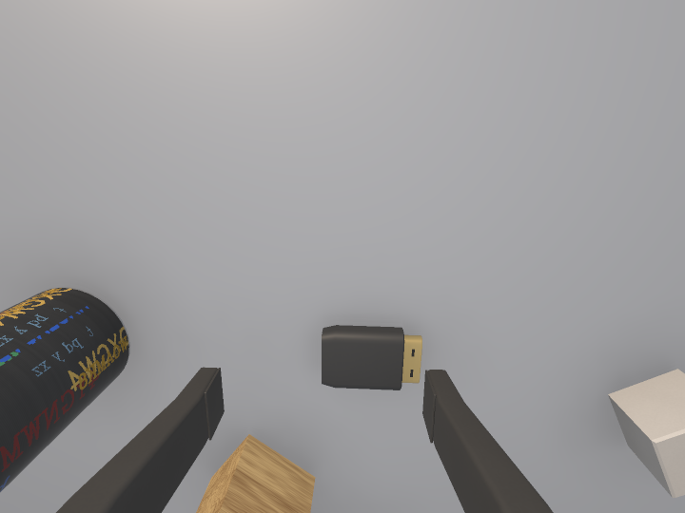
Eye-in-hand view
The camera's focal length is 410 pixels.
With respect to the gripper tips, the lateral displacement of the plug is 2.0 cm right.
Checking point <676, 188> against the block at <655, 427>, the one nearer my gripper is the block at <655, 427>.
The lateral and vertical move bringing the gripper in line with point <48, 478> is 15.5 cm left and 8.0 cm down.
